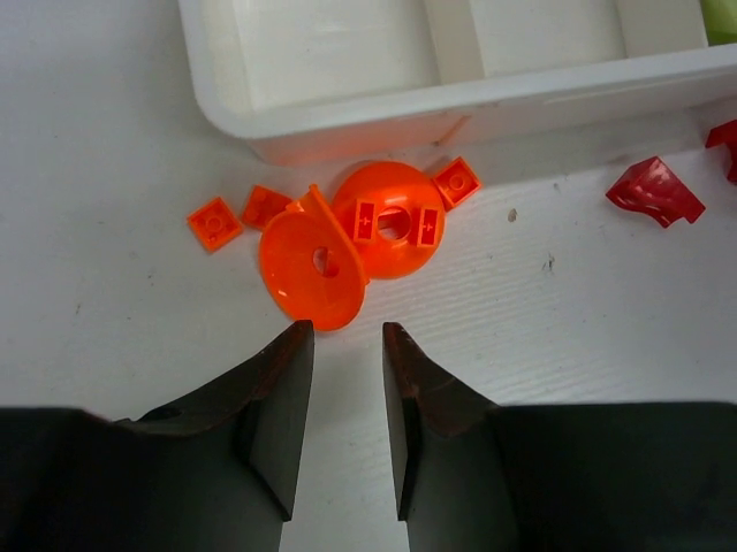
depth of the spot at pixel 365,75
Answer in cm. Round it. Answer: 18 centimetres.
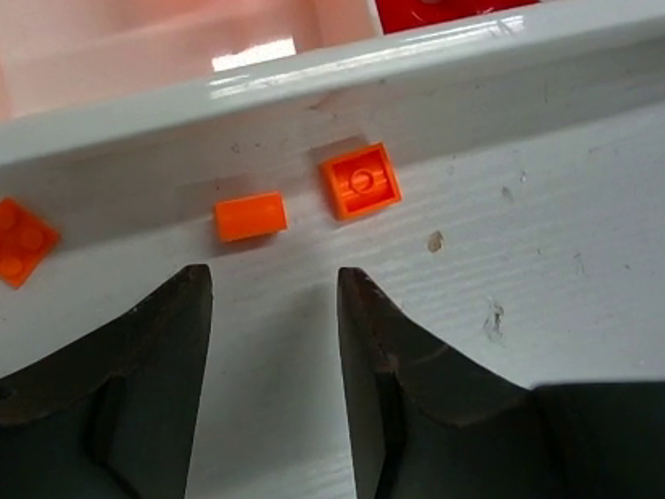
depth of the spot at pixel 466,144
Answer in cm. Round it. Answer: 17 centimetres.
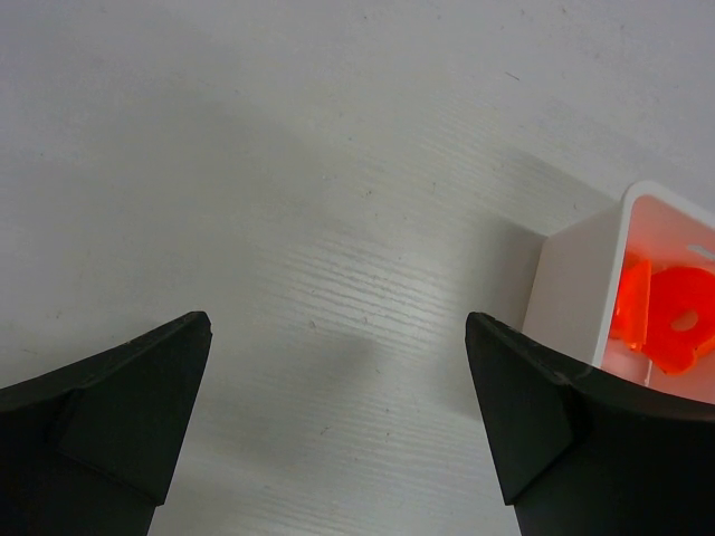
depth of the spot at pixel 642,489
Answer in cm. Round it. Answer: 6 centimetres.
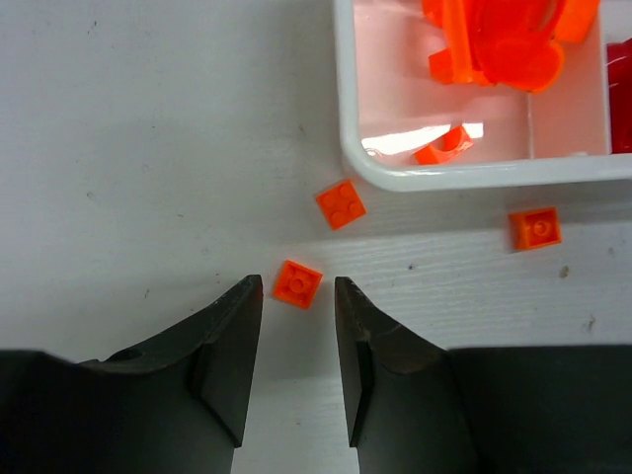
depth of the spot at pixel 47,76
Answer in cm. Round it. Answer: 15 centimetres.
